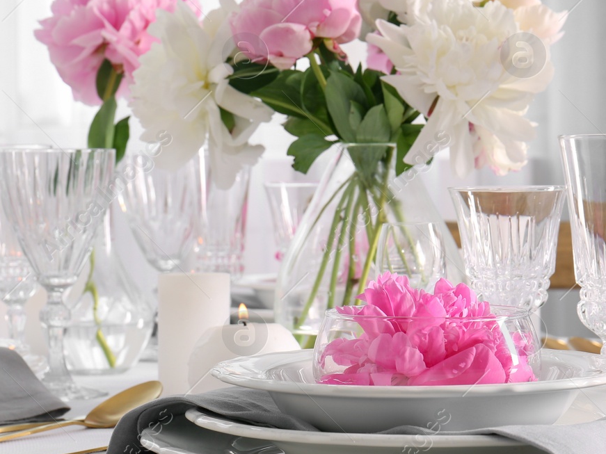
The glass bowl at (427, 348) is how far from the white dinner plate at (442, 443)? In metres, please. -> 0.071m
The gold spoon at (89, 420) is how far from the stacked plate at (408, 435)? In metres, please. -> 0.302m
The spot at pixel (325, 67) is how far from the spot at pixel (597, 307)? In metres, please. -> 0.309m
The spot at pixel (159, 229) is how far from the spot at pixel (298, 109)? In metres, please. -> 0.218m
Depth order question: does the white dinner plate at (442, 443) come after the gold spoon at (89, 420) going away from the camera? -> no
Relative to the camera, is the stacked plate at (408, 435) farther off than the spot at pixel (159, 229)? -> no
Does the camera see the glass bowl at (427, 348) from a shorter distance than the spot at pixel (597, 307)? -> yes
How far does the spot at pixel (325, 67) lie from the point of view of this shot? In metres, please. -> 1.247m
